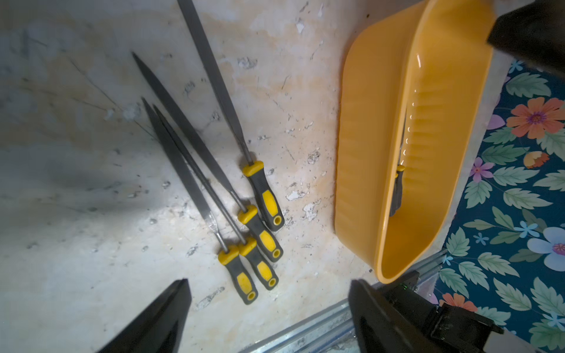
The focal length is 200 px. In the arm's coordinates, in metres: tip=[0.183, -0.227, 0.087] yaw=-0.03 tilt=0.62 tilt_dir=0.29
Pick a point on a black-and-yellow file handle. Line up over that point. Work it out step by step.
Black-and-yellow file handle: at (267, 202)
Where the gripper would land: (220, 220)
Gap right in the image ≈ 0.035 m
Gap up in the image ≈ 0.012 m
Image right, in the arm's axes = (cos(yaw), sin(yaw)) = (cos(-0.03), sin(-0.03)) = (1.000, -0.030)
Image up, in the arm's axes = (-sin(yaw), cos(yaw)) = (0.030, 1.000)
Move = gap right × image right + gap up × image up = 0.035 × (1.000, -0.030) + 0.012 × (0.030, 1.000) = (0.035, 0.011) m
Goal = tip + move = (0.183, -0.227) + (0.035, 0.011) = (0.218, -0.216) m
Length of the move = √(0.035² + 0.011²) = 0.037 m
Lined up already (within 0.02 m)? 0.037 ≥ 0.02, so no
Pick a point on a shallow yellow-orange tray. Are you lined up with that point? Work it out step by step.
Shallow yellow-orange tray: at (387, 75)
Where the gripper would land: (220, 220)
Gap right in the image ≈ 0.117 m
Gap up in the image ≈ 0.102 m
Image right, in the arm's axes = (cos(yaw), sin(yaw)) = (cos(-0.03), sin(-0.03)) = (1.000, -0.030)
Image up, in the arm's axes = (-sin(yaw), cos(yaw)) = (0.030, 1.000)
Move = gap right × image right + gap up × image up = 0.117 × (1.000, -0.030) + 0.102 × (0.030, 1.000) = (0.120, 0.098) m
Goal = tip + move = (0.183, -0.227) + (0.120, 0.098) = (0.303, -0.129) m
Length of the move = √(0.120² + 0.098²) = 0.155 m
Lined up (within 0.02 m)? 0.155 ≥ 0.02, so no
